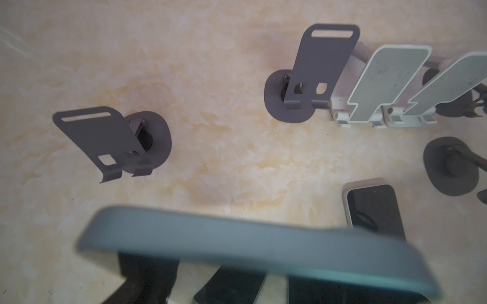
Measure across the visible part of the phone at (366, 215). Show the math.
True span ≈ 7.5 cm
Edge pixels: (347, 219), (399, 210)
Span in the image = √((399 − 347)² + (219 − 210)²) = 53 px
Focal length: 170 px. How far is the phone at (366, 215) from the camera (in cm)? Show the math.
Depth = focal length × true span / span in the image = 170 × 7.5 / 53 = 24.1 cm
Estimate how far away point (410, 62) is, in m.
0.189
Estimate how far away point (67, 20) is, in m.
0.270
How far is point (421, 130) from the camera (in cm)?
26.7
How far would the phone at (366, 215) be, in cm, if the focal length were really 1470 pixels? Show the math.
Depth = focal length × true span / span in the image = 1470 × 7.5 / 53 = 208.0 cm
